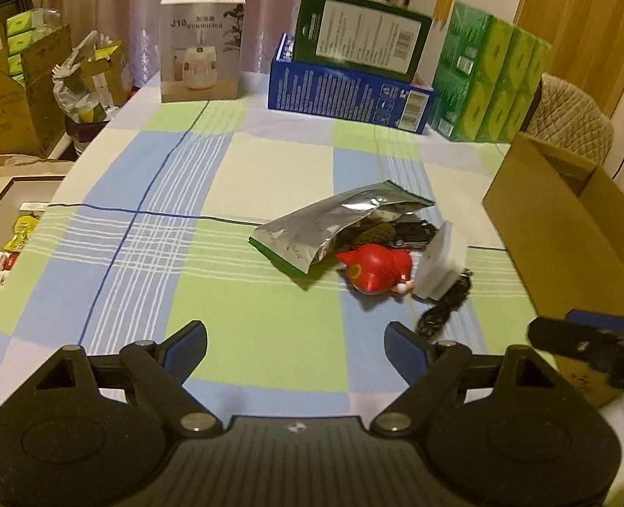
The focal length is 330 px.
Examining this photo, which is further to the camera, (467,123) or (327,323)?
(467,123)

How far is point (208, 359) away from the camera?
0.242 meters

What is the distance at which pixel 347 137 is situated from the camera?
19.87 inches

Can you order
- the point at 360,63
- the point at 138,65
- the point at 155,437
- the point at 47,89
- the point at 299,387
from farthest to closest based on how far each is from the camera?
the point at 138,65
the point at 47,89
the point at 360,63
the point at 299,387
the point at 155,437

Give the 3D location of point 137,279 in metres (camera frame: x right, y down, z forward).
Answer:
(-0.158, 0.024, 0.275)

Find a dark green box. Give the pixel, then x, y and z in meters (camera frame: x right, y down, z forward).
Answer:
(361,36), at (0.080, -0.331, 0.430)

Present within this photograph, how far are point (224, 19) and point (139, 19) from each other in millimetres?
1170

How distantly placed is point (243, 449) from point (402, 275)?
0.876 feet

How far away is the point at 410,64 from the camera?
0.465 m

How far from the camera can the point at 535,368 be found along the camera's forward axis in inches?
3.00

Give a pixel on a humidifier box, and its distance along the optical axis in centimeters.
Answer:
[200,47], 43.7 centimeters

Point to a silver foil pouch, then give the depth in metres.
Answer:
(332,226), 0.298 metres

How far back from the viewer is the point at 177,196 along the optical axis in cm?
35.4

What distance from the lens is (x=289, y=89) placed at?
0.497m

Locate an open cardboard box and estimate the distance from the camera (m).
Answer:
(574, 248), 0.274 m

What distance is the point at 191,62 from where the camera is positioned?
45.2 centimetres

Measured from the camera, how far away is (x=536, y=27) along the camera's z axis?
20.41 inches

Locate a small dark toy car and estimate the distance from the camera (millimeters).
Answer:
(413, 233), 356 millimeters

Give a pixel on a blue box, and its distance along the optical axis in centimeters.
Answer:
[350, 87], 49.7 centimeters

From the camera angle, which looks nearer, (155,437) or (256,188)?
(155,437)

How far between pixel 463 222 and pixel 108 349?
432 millimetres

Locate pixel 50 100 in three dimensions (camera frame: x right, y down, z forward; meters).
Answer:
(-0.870, -0.511, 0.774)

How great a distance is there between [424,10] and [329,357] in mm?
1278
